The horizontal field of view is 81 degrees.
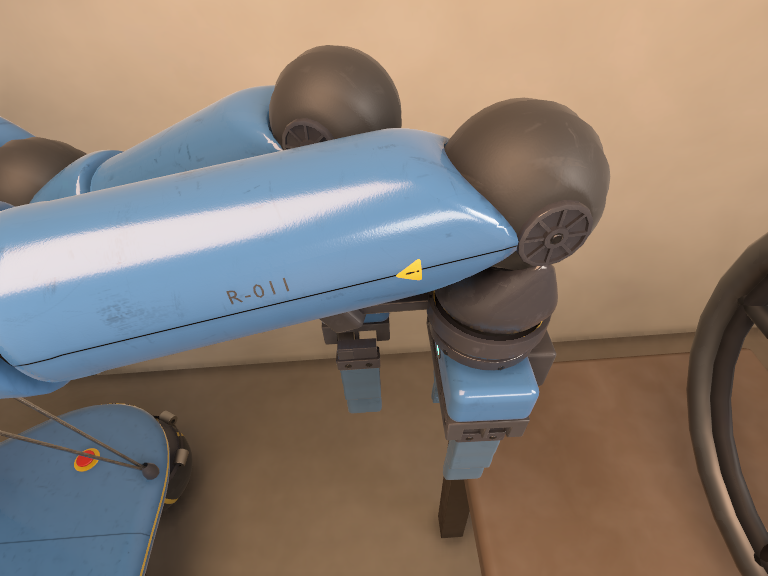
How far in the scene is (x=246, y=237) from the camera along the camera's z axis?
6.40 inches

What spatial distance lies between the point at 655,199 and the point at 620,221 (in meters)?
0.08

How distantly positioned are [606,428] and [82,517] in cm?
91.0

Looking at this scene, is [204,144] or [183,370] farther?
[183,370]

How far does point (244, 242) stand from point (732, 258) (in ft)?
4.64

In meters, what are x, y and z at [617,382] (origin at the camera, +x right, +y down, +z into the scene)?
(0.317, 0.128, 0.615)

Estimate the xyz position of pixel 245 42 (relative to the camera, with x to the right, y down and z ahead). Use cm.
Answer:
(-23.1, -41.0, 75.7)

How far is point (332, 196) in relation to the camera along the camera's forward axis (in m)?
0.17

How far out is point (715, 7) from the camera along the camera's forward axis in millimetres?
763

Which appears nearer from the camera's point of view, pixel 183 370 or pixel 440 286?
pixel 440 286

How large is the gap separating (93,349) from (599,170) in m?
0.21

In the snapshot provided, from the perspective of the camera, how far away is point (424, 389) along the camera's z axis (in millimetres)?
1307

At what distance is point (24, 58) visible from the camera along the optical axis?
2.472ft

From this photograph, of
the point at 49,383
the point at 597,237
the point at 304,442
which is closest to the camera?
the point at 49,383

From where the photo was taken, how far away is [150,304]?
0.16 m

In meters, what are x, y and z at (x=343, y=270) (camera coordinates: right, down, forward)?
(-0.015, -0.007, 0.171)

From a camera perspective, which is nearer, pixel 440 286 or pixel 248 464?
pixel 440 286

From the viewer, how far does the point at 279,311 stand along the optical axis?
178 mm

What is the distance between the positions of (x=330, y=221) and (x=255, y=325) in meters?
0.05

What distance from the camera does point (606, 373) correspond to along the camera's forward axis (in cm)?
62.6

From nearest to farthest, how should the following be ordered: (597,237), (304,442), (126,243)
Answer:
(126,243) → (597,237) → (304,442)

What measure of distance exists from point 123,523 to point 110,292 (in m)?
0.88

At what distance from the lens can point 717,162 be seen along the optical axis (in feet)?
3.22
